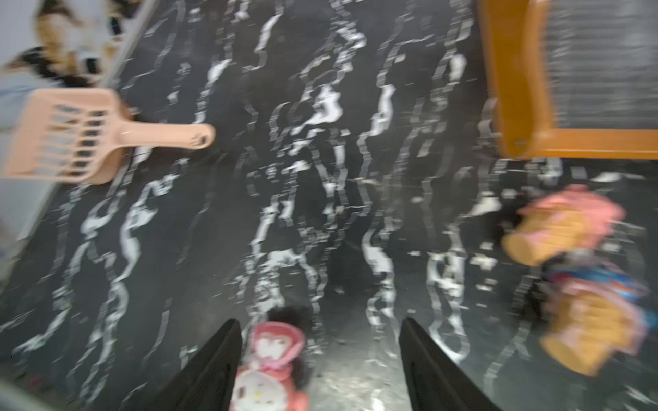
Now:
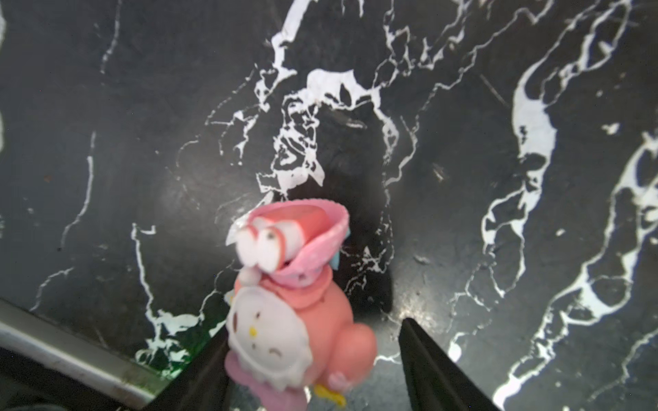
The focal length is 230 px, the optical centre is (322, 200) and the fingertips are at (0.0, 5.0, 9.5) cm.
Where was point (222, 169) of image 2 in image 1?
[231, 306]
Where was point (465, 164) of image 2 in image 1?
[350, 282]
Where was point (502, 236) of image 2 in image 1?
[383, 319]
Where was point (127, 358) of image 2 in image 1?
out of view
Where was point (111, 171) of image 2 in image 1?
[177, 317]
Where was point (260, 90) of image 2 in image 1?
[248, 264]
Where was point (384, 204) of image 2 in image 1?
[313, 312]
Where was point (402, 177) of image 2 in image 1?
[323, 295]
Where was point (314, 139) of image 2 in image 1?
[277, 283]
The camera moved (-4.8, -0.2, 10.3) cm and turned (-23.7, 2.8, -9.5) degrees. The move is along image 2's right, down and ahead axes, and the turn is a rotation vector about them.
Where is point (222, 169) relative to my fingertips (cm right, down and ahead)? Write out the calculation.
Same point in image 1: (231, 306)
Lens distortion: small, but non-square pixels can throw off triangulation
Depth by eye ≈ 9.5 cm
Right of the camera = (x - centre x) * depth / focal length = (222 - 322) * 9.5 / 230 = -4.1 cm
Down from the camera = (y - centre y) * depth / focal length = (169 - 200) * 9.5 / 230 = -1.3 cm
Offset = (right, down, depth) - fingertips = (-4.1, -1.3, 9.5) - (0.0, 5.0, 9.5) = (-4.1, -6.3, 0.0) cm
If I closed now, would that point be between the fingertips? no
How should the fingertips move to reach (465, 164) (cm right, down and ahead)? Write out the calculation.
Same point in image 1: (350, 282)
Lens distortion: small
Without the rotation = (350, 282) rotated by (23.7, -2.8, 9.5) degrees = (332, 186)
Disparity in x = 332 - 465 = -133 px
Pixels from centre = 332 - 322 = 10 px
Depth = (focal length * move right - pixels from centre * move ahead) / disparity = (230 * (-4.8) - 10 * 10.3) / (-133) = (-1104 - 103) / (-133) = -1207 / (-133) = 9.1 cm
Right of the camera = (x - centre x) * depth / focal length = (465 - 322) * 9.1 / 230 = 5.7 cm
Down from the camera = (y - centre y) * depth / focal length = (164 - 200) * 9.1 / 230 = -1.4 cm
Offset = (right, down, depth) - fingertips = (5.7, -1.4, 9.1) - (0.0, 5.0, 9.5) = (5.7, -6.4, -0.4) cm
If I closed now, would that point be between the fingertips? no
